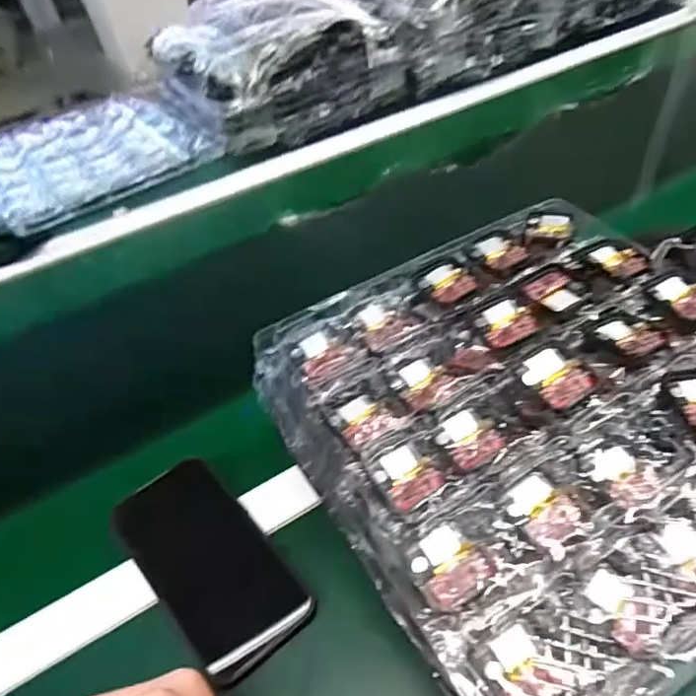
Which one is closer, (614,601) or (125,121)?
(614,601)

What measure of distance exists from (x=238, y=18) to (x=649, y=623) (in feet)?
2.77

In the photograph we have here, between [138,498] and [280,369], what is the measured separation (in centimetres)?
15.6

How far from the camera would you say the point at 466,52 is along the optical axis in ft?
2.78

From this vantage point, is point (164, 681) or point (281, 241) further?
point (281, 241)

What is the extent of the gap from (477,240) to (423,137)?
0.58m

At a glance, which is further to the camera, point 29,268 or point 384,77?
point 384,77

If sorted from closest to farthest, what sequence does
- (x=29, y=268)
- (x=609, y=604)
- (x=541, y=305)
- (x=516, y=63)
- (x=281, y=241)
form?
1. (x=609, y=604)
2. (x=541, y=305)
3. (x=29, y=268)
4. (x=281, y=241)
5. (x=516, y=63)

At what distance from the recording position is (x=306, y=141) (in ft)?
2.71

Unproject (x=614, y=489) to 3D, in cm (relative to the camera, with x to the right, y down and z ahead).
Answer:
(13.9, 7.4, 26.3)

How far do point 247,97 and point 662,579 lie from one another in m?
0.71

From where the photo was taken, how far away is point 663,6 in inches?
40.35

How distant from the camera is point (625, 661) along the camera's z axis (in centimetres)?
21.1

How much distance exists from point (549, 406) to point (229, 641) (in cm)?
25.7

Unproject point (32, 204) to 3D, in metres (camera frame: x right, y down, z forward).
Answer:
(-0.353, -0.155, 0.697)

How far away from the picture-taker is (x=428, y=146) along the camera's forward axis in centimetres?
93.4

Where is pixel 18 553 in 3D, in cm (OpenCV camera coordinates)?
(-38.1, 24.6, 66.5)

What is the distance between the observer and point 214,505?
403 millimetres

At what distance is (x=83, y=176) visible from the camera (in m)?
0.71

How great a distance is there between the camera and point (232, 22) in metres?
0.80

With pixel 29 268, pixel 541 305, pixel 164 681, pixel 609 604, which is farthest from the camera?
pixel 29 268

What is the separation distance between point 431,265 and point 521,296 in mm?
74

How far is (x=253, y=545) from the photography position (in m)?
0.39
